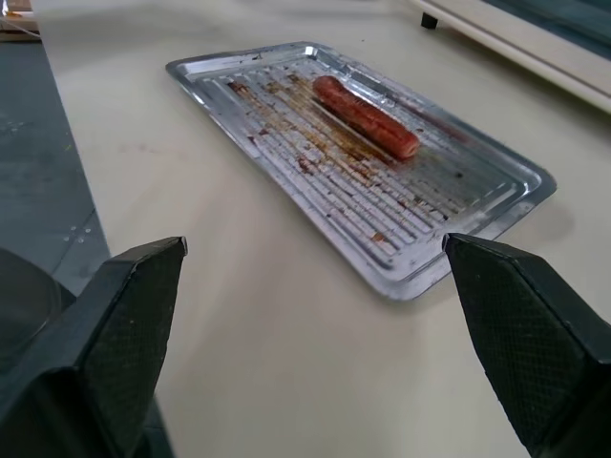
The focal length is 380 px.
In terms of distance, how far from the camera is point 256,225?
0.632 feet

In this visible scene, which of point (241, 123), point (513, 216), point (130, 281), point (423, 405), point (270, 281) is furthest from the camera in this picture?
point (241, 123)

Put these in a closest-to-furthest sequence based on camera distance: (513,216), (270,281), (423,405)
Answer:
(423,405) < (270,281) < (513,216)

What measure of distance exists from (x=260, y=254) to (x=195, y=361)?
5.9 centimetres

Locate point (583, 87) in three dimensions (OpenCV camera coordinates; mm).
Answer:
(210, -105, 276)

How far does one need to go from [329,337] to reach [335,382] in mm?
18

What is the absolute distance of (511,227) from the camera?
8.13 inches

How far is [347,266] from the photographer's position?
17.9 centimetres

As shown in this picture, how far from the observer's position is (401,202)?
0.214m

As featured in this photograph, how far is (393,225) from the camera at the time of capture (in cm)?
19.8

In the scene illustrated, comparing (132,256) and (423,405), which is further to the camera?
(423,405)

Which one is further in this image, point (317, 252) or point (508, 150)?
point (508, 150)

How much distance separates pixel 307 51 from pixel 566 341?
13.19 inches

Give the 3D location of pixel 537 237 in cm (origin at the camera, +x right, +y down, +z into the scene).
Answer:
(13.0, 0.5, 20.5)

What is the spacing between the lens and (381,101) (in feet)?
0.983

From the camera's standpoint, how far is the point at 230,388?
0.134 m

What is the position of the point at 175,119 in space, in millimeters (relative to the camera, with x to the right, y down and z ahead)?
(-84, -73, 251)

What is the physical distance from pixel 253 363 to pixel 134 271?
0.085 m

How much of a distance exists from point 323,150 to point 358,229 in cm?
7.3

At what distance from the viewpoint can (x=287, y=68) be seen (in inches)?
12.58

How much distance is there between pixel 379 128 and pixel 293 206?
0.286 ft

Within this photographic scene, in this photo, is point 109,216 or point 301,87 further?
point 301,87

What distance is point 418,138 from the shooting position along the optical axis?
240mm
